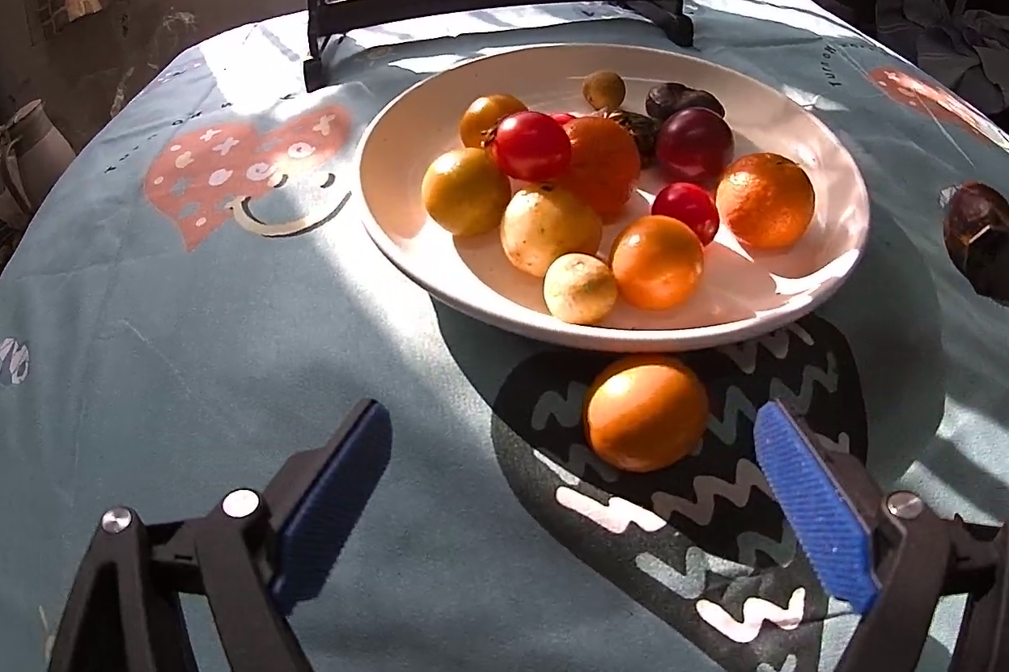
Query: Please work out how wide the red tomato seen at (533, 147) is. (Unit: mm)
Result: 31
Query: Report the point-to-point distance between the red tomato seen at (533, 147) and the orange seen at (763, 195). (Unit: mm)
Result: 97
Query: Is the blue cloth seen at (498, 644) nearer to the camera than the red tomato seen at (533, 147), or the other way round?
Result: blue cloth
